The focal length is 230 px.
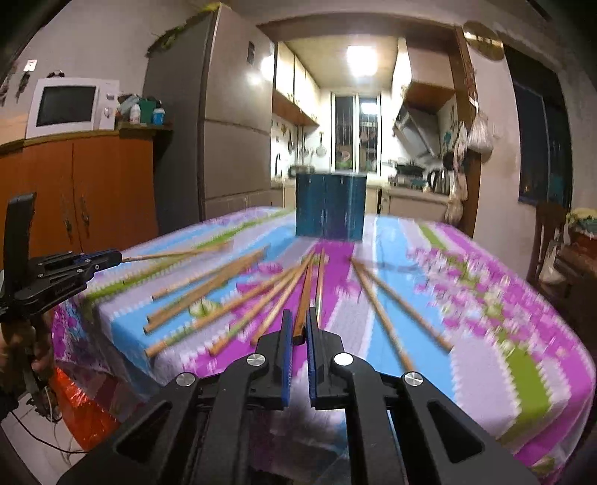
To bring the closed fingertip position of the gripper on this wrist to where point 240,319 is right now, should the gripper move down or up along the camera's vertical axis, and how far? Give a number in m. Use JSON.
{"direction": "down", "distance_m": 0.024}

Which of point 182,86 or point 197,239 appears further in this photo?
point 182,86

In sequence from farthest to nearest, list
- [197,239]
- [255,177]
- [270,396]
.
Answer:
[255,177]
[197,239]
[270,396]

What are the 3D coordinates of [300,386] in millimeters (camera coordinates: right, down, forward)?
(2, 84, 130)

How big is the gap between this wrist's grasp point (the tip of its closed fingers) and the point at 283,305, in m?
0.105

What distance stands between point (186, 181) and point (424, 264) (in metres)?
0.956

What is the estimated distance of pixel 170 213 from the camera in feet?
3.230

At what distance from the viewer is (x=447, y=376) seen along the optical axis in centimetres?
12.4

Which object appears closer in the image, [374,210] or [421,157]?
[421,157]

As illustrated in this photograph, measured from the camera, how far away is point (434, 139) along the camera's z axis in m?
1.707

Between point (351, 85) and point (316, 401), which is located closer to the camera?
point (316, 401)

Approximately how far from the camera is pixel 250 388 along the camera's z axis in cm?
6.4

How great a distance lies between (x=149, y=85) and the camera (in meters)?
0.843

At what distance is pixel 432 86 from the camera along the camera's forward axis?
115.1 cm

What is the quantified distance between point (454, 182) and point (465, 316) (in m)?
1.415

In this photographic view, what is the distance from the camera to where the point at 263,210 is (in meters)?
0.831

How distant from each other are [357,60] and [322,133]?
1374mm

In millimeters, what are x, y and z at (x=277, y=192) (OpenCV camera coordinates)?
(-162, -486, 1767)

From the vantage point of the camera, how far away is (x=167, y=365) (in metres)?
0.143

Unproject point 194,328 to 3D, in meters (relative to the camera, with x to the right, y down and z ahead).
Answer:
(-0.092, 0.067, 0.184)

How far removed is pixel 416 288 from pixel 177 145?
41.96 inches

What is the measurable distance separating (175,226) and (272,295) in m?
0.942

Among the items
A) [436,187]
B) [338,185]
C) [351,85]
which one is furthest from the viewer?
[351,85]

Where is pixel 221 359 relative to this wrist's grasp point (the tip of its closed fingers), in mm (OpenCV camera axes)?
(-58, 41, 23)

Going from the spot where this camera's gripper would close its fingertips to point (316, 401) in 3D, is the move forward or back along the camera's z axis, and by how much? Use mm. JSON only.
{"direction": "back", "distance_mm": 67}

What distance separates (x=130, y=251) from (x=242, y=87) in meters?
0.967

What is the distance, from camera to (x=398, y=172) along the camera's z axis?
202.2 centimetres
